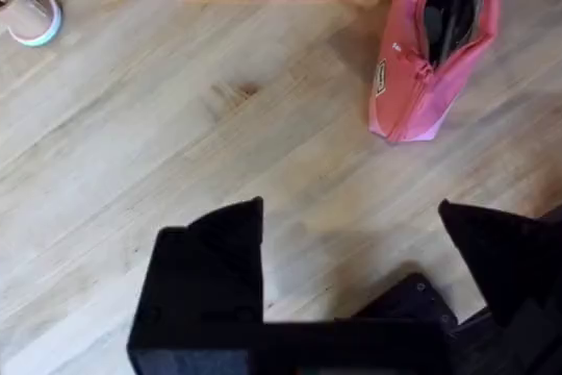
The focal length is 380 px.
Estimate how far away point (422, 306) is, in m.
0.408
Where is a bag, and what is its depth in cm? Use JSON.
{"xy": [439, 34], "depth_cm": 43.4}
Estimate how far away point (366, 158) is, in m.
0.454
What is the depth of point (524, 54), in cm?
44.2
